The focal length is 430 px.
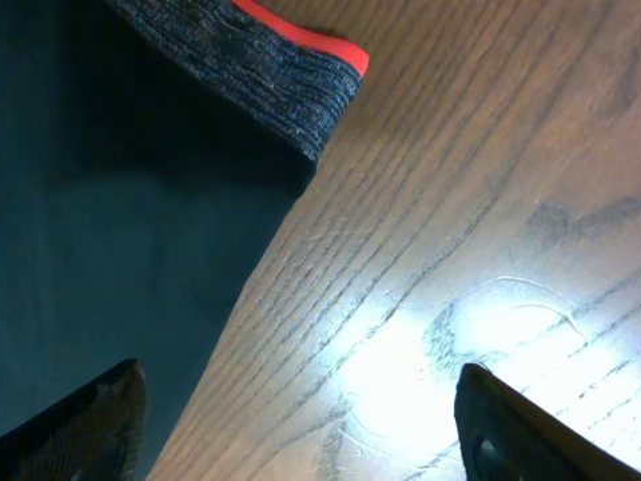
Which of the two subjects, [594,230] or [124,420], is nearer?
[124,420]

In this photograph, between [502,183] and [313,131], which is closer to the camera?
[313,131]

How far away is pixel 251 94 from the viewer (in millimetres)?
149

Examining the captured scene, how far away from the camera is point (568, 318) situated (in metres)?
0.192

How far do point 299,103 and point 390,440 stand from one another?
0.160 metres

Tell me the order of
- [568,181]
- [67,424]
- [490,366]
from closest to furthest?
[67,424], [568,181], [490,366]

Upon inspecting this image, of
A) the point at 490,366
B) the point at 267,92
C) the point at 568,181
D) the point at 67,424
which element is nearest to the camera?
the point at 67,424

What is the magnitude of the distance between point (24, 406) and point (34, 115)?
0.153m

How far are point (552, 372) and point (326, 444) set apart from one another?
109 millimetres

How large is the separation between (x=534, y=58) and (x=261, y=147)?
110mm

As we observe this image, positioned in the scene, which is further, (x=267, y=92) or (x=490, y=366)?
(x=490, y=366)

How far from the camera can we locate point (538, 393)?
0.201 meters

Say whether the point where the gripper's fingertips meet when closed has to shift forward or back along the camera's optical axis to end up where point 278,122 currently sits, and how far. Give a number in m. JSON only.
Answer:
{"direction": "forward", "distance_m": 0.054}

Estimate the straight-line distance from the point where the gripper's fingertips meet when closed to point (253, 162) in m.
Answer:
0.094

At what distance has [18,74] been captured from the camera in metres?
0.174

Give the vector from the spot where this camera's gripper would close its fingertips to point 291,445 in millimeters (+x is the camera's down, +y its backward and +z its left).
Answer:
(66, -117, 10)

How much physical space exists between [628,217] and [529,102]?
2.49 inches

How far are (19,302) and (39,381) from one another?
45mm

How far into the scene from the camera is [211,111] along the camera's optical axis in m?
0.153

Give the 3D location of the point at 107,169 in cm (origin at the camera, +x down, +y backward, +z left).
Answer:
(-3.1, -18.1, 9.2)

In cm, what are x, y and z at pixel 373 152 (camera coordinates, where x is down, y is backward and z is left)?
(-3.6, -17.8, -2.1)

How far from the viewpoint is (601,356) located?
0.195 meters

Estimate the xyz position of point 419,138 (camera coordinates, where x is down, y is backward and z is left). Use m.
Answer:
(-0.041, -0.175, -0.040)

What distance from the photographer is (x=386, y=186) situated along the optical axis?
180mm

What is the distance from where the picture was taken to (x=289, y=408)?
0.207m

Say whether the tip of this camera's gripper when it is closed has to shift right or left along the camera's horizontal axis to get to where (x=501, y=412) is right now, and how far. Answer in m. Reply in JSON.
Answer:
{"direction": "right", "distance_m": 0.036}

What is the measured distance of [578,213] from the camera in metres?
0.181
